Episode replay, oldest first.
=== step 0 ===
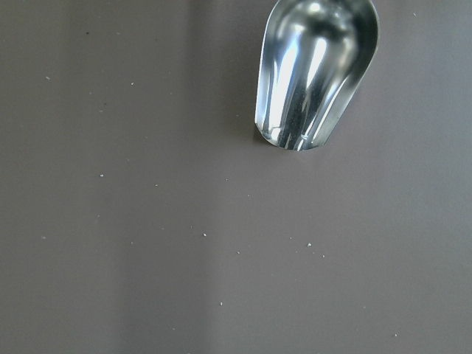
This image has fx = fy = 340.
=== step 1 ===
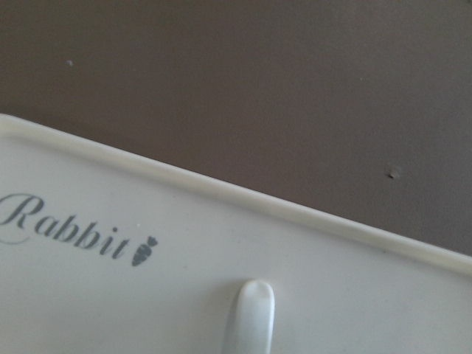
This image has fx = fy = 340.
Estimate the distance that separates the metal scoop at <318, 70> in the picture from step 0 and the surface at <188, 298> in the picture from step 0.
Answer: My estimate is 24.9 centimeters.
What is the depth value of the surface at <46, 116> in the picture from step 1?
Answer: The depth is 17.6 centimeters.
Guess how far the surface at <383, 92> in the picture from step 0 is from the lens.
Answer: Maybe 33.0 centimeters.
